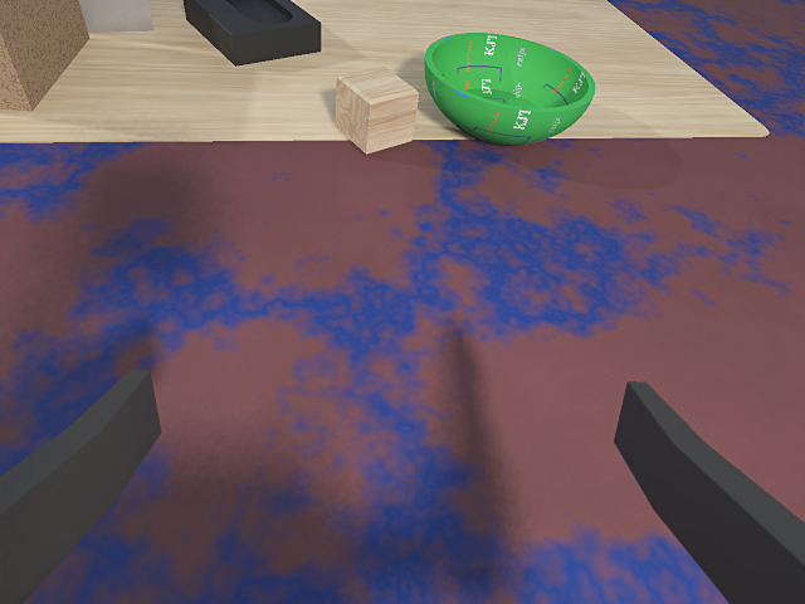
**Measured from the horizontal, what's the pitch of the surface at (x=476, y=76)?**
~48 degrees.

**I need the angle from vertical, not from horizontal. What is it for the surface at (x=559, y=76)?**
~18 degrees.

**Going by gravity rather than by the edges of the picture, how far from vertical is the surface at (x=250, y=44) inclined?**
~0 degrees.

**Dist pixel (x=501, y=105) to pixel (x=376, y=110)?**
~0.06 metres.

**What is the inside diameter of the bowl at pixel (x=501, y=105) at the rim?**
~0.09 metres.

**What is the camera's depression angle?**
~47 degrees.

